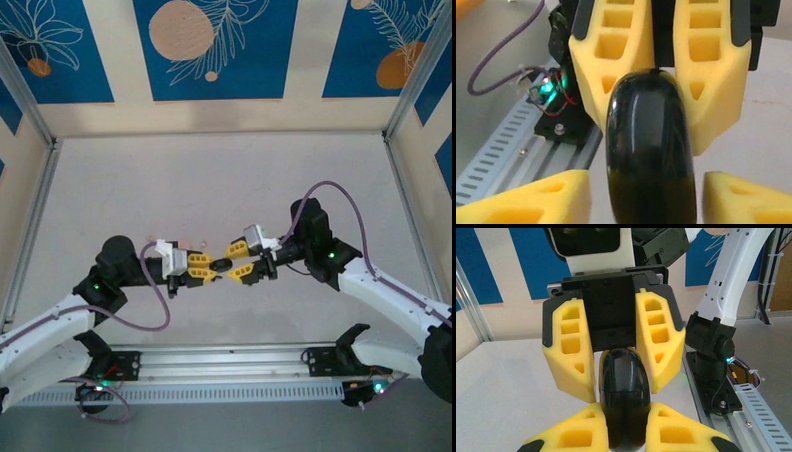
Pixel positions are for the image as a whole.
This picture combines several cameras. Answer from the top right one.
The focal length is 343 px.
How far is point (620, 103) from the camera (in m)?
0.083
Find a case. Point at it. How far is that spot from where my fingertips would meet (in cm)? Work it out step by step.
Where the fingertips would meet: at (647, 187), depth ≈ 9.4 cm
Case: at (653, 178), depth ≈ 7.4 cm
Forward = object depth − fingertip depth = 7.4 − 9.4 = -2.0 cm
Right of the fingertips ≈ 0.1 cm
Down from the fingertips ≈ -0.9 cm
Distance = √(forward² + right² + down²) = √((-2.0)² + 0.1² + (-0.9)²) = 2.2 cm
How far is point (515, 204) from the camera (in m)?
0.071
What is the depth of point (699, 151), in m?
0.104
